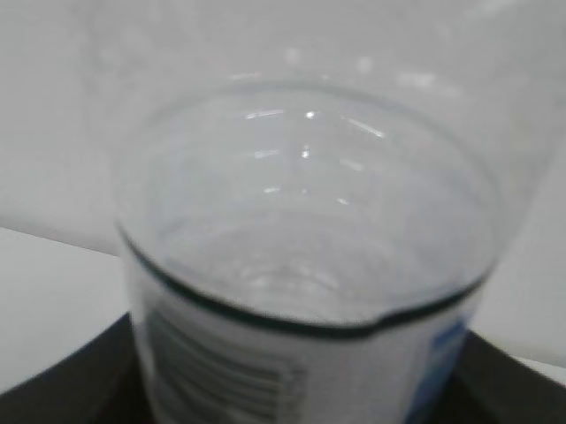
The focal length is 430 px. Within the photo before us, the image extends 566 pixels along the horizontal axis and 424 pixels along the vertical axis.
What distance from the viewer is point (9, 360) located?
1.121 feet

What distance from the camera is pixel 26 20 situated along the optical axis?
36.7cm

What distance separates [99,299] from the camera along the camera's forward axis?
1.336 feet

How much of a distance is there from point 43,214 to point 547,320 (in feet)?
1.685

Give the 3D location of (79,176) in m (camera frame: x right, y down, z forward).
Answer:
(-0.207, -0.020, 0.440)

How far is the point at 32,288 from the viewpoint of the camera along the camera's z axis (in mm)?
412

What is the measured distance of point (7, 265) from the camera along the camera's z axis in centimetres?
43.5

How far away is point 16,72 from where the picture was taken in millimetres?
395

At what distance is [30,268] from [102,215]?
8.3 centimetres

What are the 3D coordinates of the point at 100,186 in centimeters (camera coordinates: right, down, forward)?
(-18.6, -1.0, 44.0)

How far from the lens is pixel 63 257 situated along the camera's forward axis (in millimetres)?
453

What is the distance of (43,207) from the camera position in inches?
18.63

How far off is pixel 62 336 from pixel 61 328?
0.011 metres

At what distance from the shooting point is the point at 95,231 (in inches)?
18.66

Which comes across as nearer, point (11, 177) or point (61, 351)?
point (61, 351)

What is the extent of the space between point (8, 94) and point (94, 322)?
0.227 metres

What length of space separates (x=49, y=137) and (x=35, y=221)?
11.6cm

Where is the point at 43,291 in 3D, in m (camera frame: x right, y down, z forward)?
(-0.226, 0.089, 0.410)

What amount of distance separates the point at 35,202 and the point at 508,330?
19.49 inches

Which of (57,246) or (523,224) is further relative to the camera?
(57,246)
